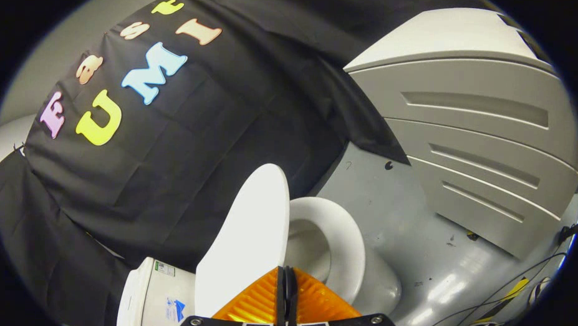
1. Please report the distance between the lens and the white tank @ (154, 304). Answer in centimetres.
~26.5 centimetres
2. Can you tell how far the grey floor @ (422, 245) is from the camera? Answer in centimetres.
~50.8 centimetres
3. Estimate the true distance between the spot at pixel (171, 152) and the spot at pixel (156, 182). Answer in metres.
~0.202 metres
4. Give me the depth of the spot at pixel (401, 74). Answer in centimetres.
~21.1 centimetres
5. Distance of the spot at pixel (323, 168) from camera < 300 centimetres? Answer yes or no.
yes
